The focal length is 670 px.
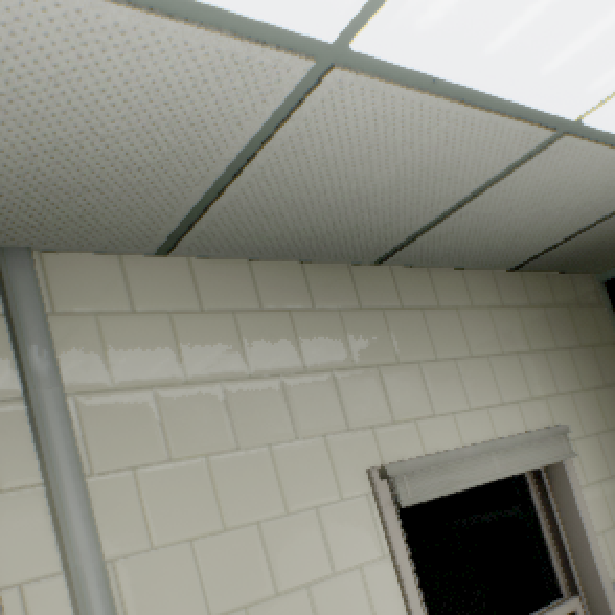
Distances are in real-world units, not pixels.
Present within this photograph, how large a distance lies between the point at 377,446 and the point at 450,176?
1.02m

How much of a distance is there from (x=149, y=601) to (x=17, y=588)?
36 centimetres

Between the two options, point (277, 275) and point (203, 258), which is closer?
point (203, 258)

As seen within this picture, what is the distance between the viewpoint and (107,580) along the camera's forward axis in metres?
1.75

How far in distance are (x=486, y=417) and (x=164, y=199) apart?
1.80m

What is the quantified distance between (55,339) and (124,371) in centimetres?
22

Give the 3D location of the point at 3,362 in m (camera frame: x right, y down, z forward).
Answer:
(-0.85, 0.17, 1.92)

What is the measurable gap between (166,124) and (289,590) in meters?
1.43

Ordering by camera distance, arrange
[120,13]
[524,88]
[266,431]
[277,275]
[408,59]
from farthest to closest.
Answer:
[277,275] > [266,431] > [524,88] > [408,59] > [120,13]

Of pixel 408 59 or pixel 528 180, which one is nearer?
pixel 408 59

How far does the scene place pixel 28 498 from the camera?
70.3 inches

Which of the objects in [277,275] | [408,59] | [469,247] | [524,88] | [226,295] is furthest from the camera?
[469,247]

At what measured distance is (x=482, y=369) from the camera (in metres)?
3.17

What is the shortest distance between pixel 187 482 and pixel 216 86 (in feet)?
3.71

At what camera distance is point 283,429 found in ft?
7.75

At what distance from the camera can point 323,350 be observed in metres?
2.63

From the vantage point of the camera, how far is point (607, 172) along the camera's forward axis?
269 cm

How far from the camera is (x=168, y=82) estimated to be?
1.58 metres

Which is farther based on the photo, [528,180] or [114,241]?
[528,180]

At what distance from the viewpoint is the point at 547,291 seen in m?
3.78

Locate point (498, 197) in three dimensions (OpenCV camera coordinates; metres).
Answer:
(0.73, -0.39, 2.64)

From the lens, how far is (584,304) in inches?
157

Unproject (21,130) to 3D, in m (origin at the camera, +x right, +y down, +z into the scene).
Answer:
(-0.62, -0.36, 1.60)
